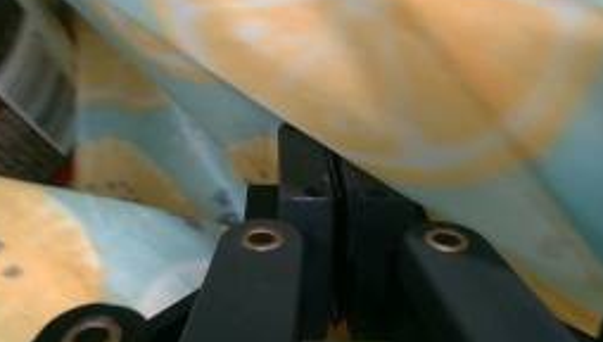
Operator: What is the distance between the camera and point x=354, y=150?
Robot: 8.9 cm
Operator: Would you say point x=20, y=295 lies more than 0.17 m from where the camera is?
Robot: no
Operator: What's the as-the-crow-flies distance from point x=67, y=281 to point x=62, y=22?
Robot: 7.3 cm
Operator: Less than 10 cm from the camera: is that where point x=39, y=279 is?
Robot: yes
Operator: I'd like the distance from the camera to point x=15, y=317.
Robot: 7.5 cm
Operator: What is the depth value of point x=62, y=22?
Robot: 12.2 cm
